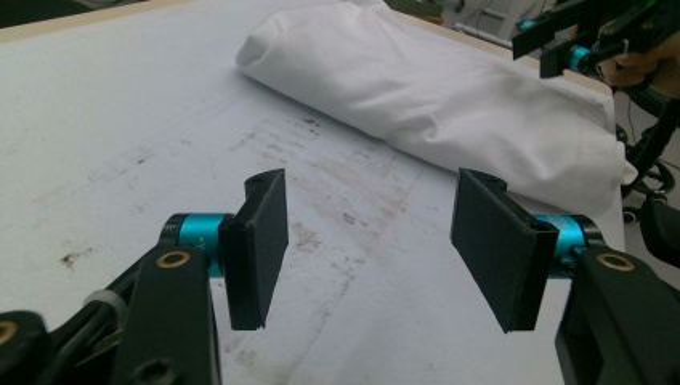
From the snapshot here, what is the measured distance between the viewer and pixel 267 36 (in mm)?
292

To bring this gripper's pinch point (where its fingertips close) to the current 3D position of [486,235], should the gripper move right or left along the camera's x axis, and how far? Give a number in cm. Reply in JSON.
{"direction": "right", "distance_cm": 2.9}

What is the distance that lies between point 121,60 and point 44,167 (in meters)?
0.14

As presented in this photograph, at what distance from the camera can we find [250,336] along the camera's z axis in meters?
0.15

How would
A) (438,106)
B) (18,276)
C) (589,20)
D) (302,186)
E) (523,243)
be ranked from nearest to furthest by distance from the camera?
(523,243) → (18,276) → (302,186) → (438,106) → (589,20)

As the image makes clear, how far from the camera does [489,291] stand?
9.0 centimetres

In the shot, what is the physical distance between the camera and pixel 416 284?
0.18m

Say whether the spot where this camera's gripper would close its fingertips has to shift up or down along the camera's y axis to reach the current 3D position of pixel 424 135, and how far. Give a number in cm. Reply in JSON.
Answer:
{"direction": "up", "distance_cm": 5.0}

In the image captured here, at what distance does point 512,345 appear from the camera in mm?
169

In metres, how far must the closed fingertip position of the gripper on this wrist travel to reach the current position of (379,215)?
0.10

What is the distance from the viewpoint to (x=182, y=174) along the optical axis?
21.7 centimetres

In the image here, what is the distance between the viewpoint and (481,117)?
0.27 metres

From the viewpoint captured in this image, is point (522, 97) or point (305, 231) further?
point (522, 97)

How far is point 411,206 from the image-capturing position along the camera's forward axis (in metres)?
0.23

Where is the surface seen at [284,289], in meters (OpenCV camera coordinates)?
(-0.027, 0.048, 0.172)

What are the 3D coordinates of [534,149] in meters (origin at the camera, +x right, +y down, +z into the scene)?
(0.143, -0.031, 0.255)

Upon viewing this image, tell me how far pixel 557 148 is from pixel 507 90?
0.272ft

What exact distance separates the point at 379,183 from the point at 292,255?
83 millimetres

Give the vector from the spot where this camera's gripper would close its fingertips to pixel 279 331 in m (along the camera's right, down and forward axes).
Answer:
(-0.037, 0.055, 0.043)

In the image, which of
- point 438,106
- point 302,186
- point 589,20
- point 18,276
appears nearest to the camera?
point 18,276

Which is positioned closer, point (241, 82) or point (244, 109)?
point (244, 109)

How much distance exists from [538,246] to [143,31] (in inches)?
15.81

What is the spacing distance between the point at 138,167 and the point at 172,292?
0.603 ft

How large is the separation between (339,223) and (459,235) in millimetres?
100

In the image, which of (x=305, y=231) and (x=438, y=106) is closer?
(x=305, y=231)

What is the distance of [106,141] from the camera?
0.743 feet

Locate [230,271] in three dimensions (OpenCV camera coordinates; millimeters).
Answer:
(-25, 18, 79)
